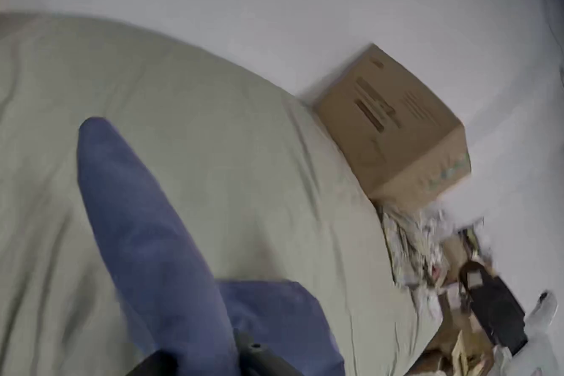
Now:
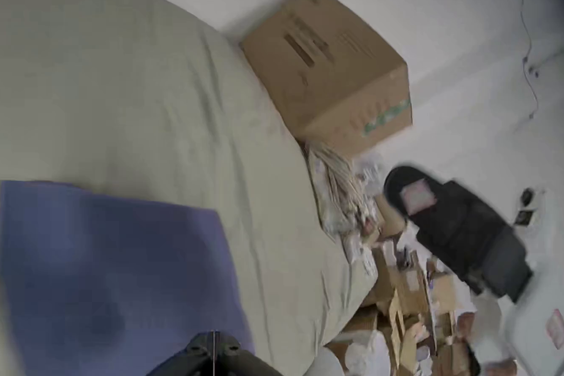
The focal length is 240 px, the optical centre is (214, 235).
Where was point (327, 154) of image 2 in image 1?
[398, 214]
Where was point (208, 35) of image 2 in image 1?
[293, 108]
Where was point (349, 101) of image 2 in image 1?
[416, 163]
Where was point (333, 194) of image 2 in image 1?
[404, 251]
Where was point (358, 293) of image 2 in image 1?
[423, 338]
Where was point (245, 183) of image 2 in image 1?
[340, 257]
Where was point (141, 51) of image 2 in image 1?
[253, 143]
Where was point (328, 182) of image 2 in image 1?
[400, 240]
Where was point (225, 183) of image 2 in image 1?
[328, 261]
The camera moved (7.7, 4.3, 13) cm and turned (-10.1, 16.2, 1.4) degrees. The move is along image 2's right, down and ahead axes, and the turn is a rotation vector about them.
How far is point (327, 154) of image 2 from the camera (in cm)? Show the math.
In image 1: (398, 214)
Lens distortion: too large to triangulate
Depth ≈ 73.2 cm
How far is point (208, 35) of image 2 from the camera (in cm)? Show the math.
In image 1: (293, 108)
Lens distortion: too large to triangulate
Depth ≈ 67.7 cm
